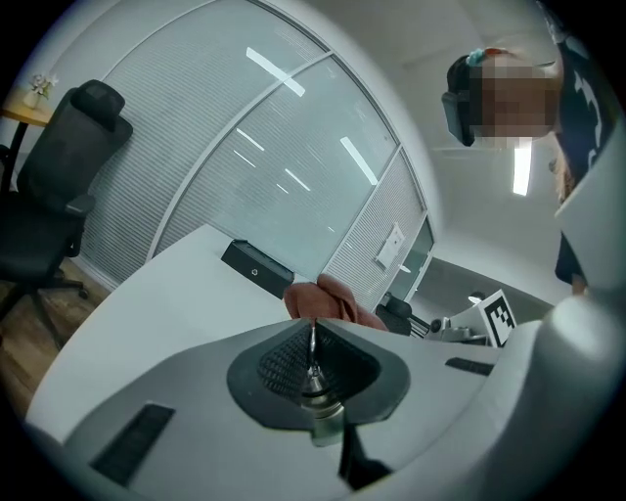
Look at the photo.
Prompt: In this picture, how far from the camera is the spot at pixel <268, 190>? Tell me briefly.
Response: The depth of the spot at pixel <268, 190> is 83.4 centimetres.

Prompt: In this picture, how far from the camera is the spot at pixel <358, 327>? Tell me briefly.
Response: The depth of the spot at pixel <358, 327> is 9.1 centimetres.

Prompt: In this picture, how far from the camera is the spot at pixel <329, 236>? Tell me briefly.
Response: The depth of the spot at pixel <329, 236> is 113.0 centimetres.

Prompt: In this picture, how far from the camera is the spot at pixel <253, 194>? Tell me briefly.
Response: The depth of the spot at pixel <253, 194> is 80.2 centimetres.

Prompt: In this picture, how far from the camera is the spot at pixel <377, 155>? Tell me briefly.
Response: The depth of the spot at pixel <377, 155> is 114.5 centimetres.

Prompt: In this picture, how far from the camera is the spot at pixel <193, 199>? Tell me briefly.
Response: The depth of the spot at pixel <193, 199> is 65.6 centimetres.

